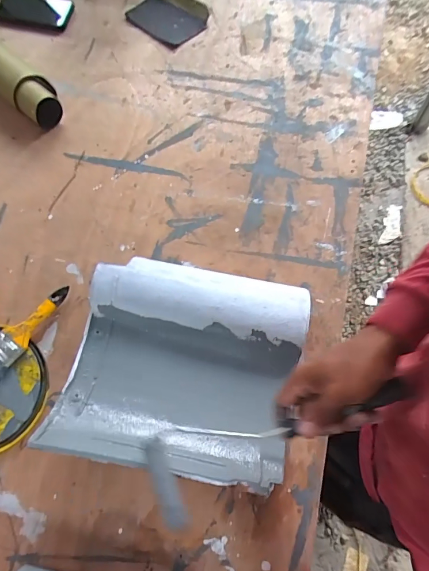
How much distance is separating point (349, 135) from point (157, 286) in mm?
486

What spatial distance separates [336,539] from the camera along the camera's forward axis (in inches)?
41.64

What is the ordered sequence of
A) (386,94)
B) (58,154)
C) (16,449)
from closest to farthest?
(16,449) < (58,154) < (386,94)

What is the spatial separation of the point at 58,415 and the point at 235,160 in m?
0.54

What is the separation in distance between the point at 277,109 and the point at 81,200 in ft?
1.37

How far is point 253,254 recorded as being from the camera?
611 mm

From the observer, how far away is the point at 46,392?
0.50 meters

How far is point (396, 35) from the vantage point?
2.08m

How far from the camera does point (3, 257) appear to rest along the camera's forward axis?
1.947 feet

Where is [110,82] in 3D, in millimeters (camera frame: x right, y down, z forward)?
(-214, -399, 767)

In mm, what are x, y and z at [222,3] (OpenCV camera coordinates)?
(13, -600, 865)

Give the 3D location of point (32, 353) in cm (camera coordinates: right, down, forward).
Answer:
(-28.1, 10.9, 51.4)

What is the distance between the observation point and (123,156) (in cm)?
70.5

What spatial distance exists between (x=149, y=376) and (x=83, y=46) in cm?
75.8

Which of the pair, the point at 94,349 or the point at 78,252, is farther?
the point at 78,252

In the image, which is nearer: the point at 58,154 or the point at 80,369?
the point at 80,369

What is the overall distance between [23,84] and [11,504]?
713 mm

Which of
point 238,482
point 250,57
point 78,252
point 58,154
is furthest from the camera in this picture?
point 250,57

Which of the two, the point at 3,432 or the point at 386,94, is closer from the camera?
the point at 3,432

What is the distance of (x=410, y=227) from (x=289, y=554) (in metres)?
1.42

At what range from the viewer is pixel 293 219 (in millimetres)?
642

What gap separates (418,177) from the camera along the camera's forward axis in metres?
1.66

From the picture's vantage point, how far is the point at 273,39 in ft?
2.71
